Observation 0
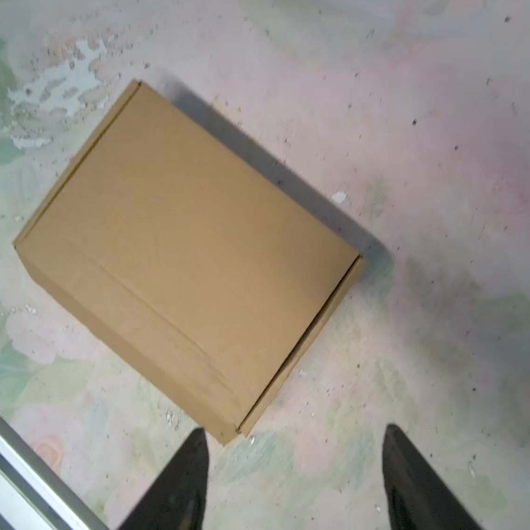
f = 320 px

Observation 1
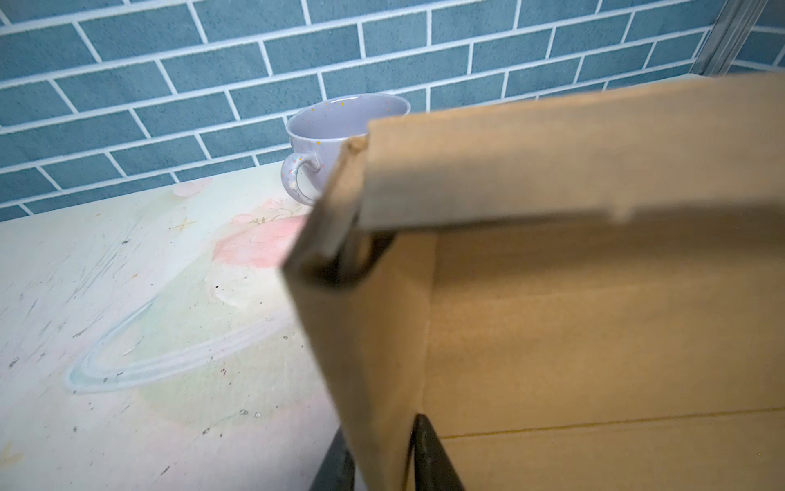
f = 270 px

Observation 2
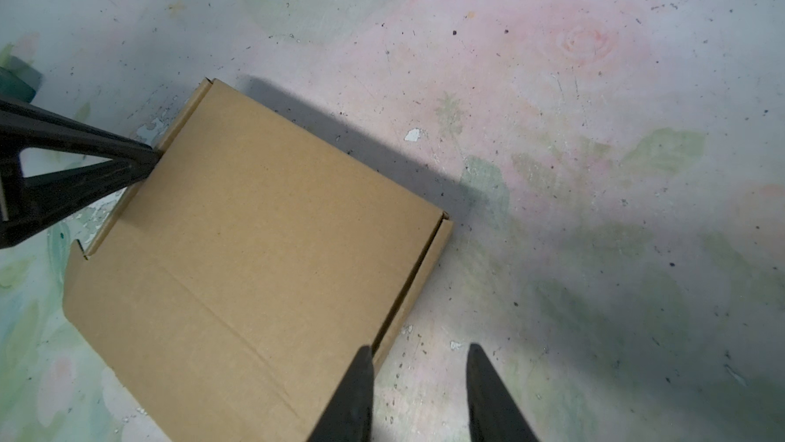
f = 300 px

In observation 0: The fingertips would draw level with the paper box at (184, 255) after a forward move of 13.5 centimetres.
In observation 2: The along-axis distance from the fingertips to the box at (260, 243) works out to 8.5 centimetres.
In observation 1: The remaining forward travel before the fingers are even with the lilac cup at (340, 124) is 28.8 centimetres.
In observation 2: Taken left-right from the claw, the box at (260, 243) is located 9.1 centimetres left.
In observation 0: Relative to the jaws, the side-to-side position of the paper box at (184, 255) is 7.1 centimetres left.
